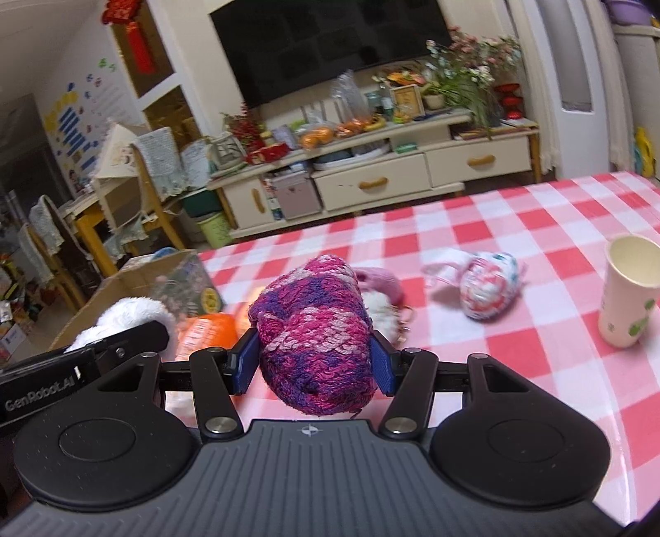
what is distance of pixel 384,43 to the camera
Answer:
1.2m.
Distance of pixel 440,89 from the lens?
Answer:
1.2m.
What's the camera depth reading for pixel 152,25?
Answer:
1.3m.
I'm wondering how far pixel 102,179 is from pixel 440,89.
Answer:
1.8m.
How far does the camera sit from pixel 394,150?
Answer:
1.3m.
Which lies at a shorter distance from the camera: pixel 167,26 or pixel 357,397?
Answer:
Pixel 357,397.
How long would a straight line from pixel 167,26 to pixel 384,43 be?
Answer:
1.3m.
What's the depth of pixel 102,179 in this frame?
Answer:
1.3m.
